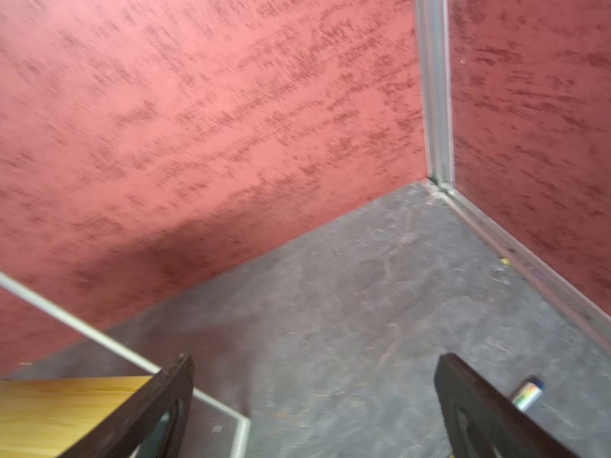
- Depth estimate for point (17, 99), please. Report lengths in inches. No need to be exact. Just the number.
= 14
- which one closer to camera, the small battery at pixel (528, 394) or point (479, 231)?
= small battery at pixel (528, 394)
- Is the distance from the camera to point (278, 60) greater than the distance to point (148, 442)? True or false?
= true
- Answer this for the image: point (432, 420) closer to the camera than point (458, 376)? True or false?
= false
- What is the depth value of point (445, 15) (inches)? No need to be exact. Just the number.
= 14
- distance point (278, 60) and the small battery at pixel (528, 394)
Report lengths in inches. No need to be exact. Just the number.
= 19
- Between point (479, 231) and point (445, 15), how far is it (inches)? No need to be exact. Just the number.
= 12
